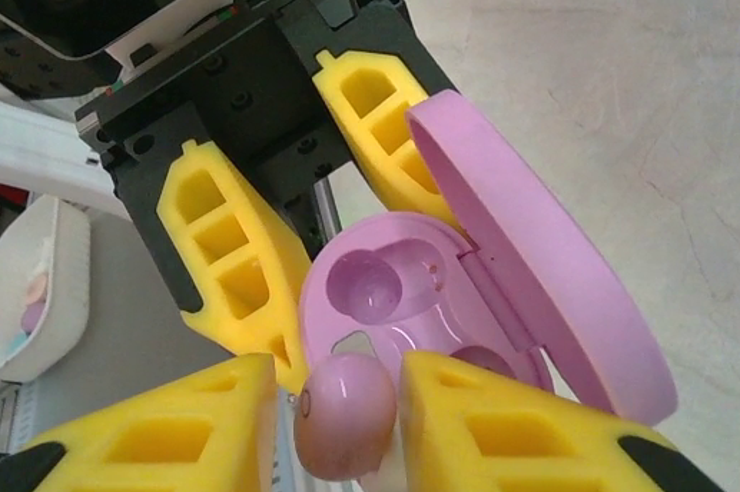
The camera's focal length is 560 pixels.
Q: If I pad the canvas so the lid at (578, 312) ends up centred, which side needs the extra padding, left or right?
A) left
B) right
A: B) right
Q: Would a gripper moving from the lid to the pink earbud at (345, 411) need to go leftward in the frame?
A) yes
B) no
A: A) yes
